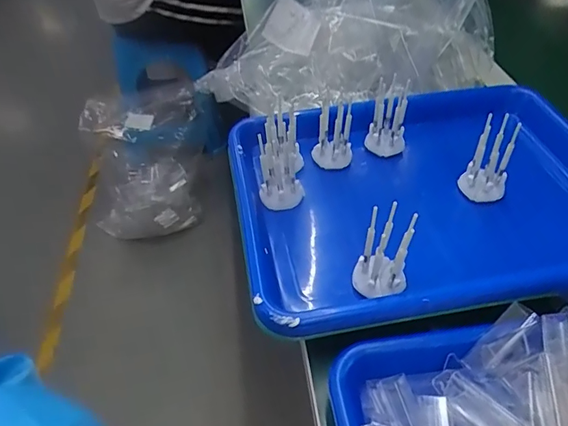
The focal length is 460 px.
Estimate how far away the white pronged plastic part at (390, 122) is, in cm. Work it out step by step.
Opposite edges: (394, 74), (387, 157)
Actual span ≈ 8.2 cm
Span in pixels = √((394 - 387)² + (157 - 74)²) = 83 px
Distance from the camera = focal length × actual span / span in pixels = 460 × 8.2 / 83 = 45.4 cm
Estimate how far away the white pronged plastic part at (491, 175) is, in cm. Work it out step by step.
Opposite edges: (509, 114), (468, 199)
Actual span ≈ 8.3 cm
Span in pixels = √((509 - 468)² + (199 - 114)²) = 94 px
Distance from the camera = focal length × actual span / span in pixels = 460 × 8.3 / 94 = 40.6 cm
